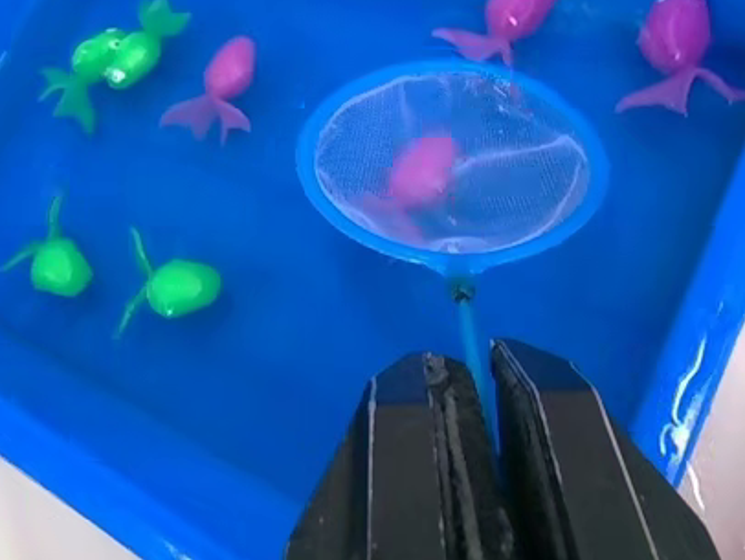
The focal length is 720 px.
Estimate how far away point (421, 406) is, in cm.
7.3
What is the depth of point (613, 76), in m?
0.210
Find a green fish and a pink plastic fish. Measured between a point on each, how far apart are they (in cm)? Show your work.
Green fish: at (61, 272), depth ≈ 22.3 cm
Pink plastic fish: at (676, 30), depth ≈ 19.8 cm
Offset across the image ≈ 19.4 cm
Depth offset = 22.3 − 19.8 = 2.5 cm
Distance = √(offset across the image² + depth offset²) = √(19.4² + 2.5²) = 19.6 cm
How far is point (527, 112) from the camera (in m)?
0.180
